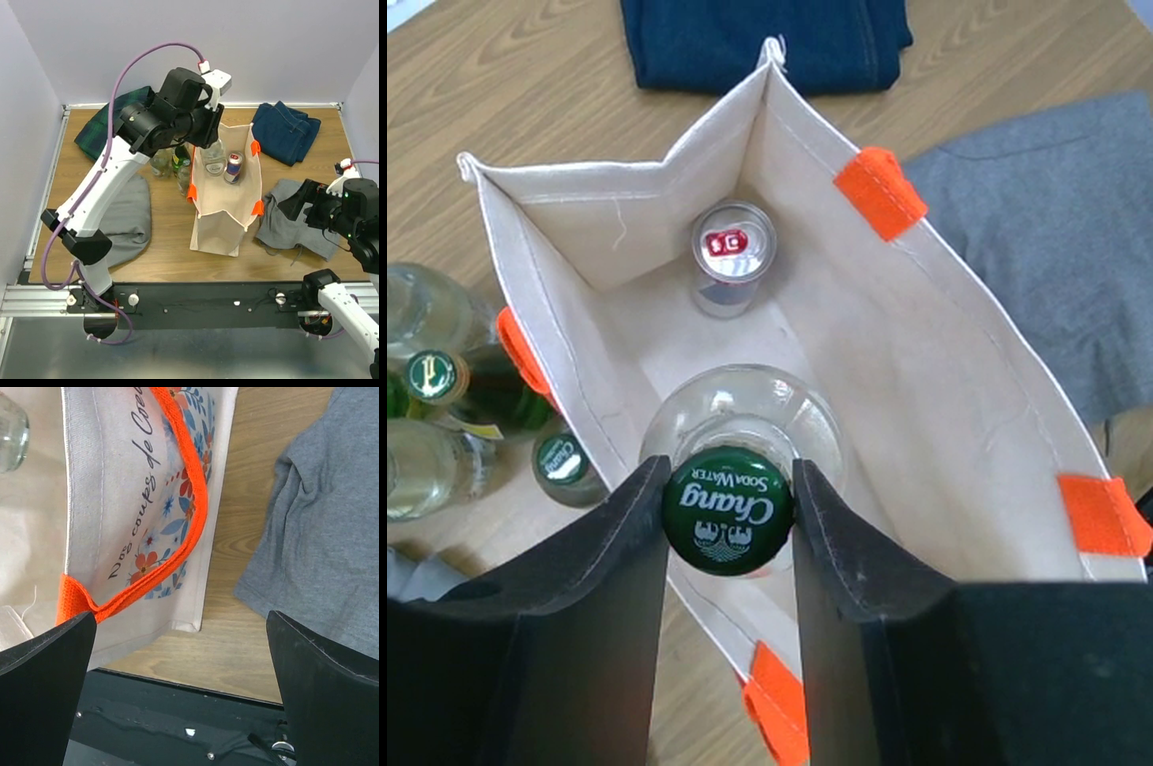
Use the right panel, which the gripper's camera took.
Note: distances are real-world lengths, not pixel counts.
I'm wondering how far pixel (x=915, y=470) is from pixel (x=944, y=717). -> ~0.425 m
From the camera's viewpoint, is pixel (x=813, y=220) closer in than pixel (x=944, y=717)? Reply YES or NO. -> NO
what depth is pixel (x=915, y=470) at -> ~0.441 m
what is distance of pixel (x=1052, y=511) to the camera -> ~0.313 m
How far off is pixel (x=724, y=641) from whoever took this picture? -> ~0.043 m
